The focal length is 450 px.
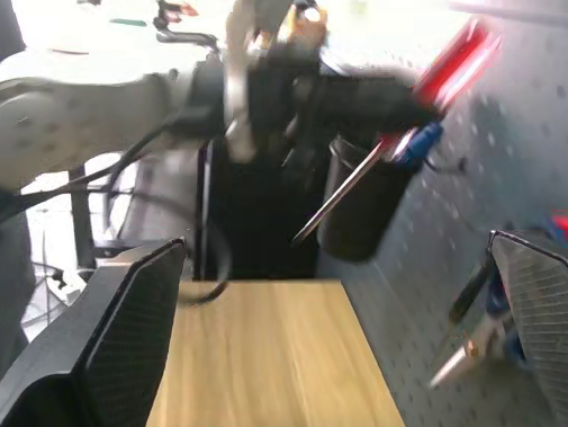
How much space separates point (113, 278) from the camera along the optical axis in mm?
78

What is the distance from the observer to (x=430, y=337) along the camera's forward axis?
39.9cm

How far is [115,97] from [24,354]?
0.212 metres

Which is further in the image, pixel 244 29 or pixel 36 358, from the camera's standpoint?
pixel 244 29

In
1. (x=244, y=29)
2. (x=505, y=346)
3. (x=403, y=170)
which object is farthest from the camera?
(x=403, y=170)

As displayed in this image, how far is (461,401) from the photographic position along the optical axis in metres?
0.349

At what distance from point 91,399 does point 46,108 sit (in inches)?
8.77

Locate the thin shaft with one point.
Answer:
(340, 194)

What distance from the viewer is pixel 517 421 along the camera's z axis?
288 millimetres

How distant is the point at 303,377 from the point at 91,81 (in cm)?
37.5

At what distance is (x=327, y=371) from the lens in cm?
50.1

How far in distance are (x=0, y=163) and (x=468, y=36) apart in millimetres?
298

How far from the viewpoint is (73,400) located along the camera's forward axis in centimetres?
6.2

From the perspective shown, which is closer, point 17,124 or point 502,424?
point 17,124

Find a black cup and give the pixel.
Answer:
[367, 205]

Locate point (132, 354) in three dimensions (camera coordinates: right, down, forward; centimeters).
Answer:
(-2.6, 2.4, 7.6)

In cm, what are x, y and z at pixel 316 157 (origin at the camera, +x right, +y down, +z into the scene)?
(2.0, -3.4, 26.9)

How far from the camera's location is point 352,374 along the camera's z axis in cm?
49.9

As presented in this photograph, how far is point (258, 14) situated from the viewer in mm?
217
